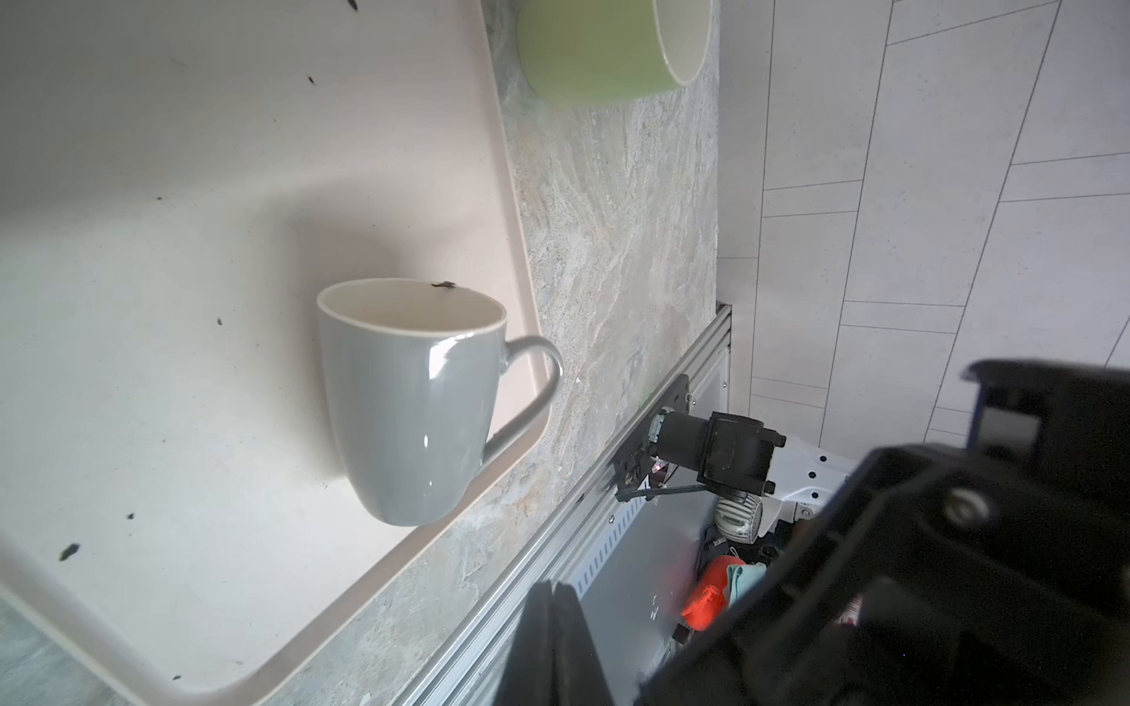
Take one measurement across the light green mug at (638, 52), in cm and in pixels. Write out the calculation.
Real size ≈ 12.0 cm
Edge pixels: (518, 52), (705, 52)
Apparent size = 705 - 518 = 187 px
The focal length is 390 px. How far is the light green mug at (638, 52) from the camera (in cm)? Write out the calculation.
Distance from the camera = focal length × real size / apparent size = 390 × 12.0 / 187 = 25.0 cm
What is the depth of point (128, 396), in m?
0.149
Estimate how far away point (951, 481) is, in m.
0.075
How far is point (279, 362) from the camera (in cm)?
18.6
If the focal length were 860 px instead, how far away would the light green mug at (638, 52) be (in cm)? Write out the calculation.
Distance from the camera = focal length × real size / apparent size = 860 × 12.0 / 187 = 55.2 cm
